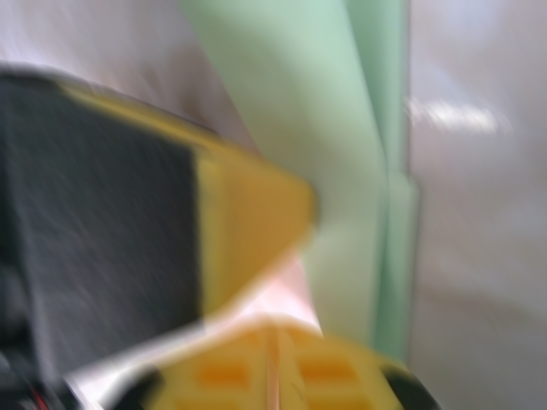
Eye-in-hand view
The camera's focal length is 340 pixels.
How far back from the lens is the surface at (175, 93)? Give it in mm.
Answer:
120 millimeters
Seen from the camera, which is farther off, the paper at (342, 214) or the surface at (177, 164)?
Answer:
The paper at (342, 214)
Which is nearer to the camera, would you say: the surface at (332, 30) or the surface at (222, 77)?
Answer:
The surface at (332, 30)
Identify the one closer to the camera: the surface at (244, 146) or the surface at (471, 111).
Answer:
The surface at (471, 111)
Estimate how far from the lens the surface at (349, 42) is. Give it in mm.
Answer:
78 millimeters
